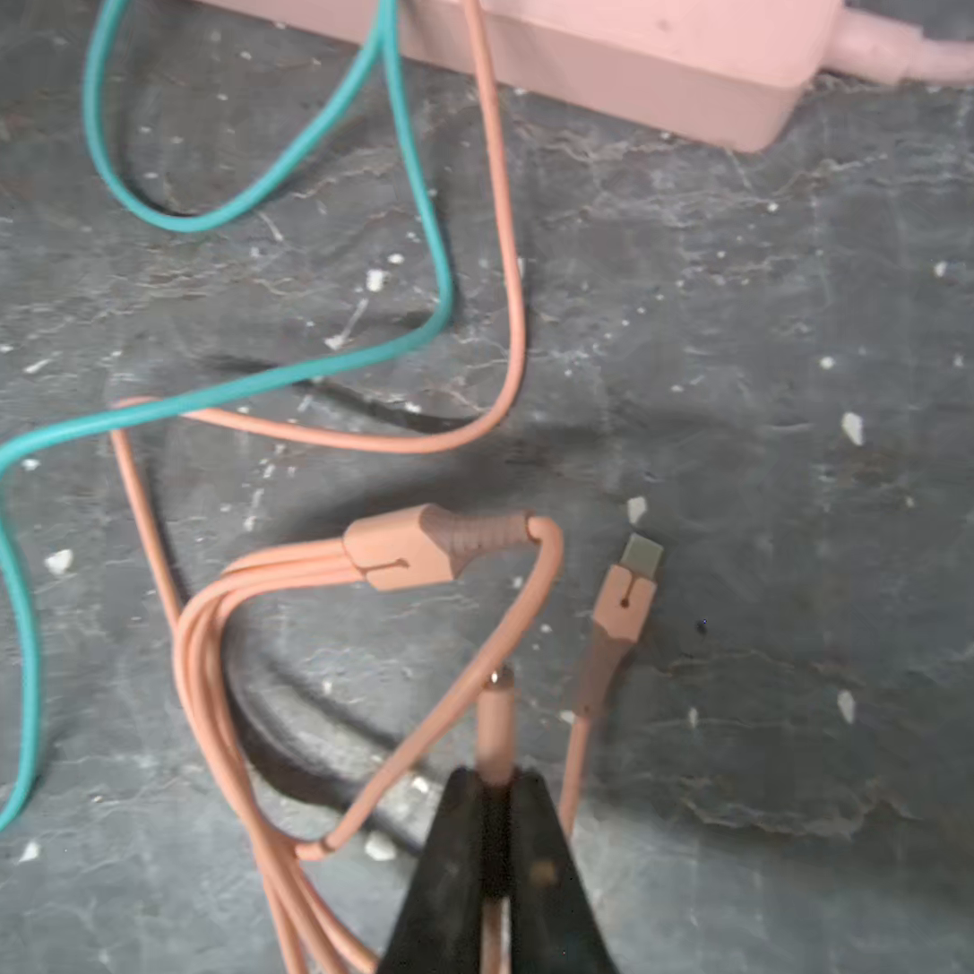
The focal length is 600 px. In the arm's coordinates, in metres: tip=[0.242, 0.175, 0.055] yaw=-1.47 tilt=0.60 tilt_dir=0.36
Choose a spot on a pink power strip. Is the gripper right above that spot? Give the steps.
Pink power strip: at (664, 20)
Where the gripper would land: (508, 796)
Error right in the image ≈ 0.028 m
Error up in the image ≈ 0.133 m
Image right, in the arm's axes = (cos(yaw), sin(yaw)) = (cos(-1.47), sin(-1.47)) = (0.101, -0.995)
Image up, in the arm's axes = (-sin(yaw), cos(yaw)) = (0.995, 0.101)
Move = error right × image right + error up × image up = 0.028 × (0.101, -0.995) + 0.133 × (0.995, 0.101) = (0.135, -0.014) m
New position = tip + move = (0.242, 0.175) + (0.135, -0.014) = (0.377, 0.161) m
Distance to move = √(0.135² + (-0.014)²) = 0.136 m
Lined up (within 0.02 m)? 0.136 ≥ 0.02, so no
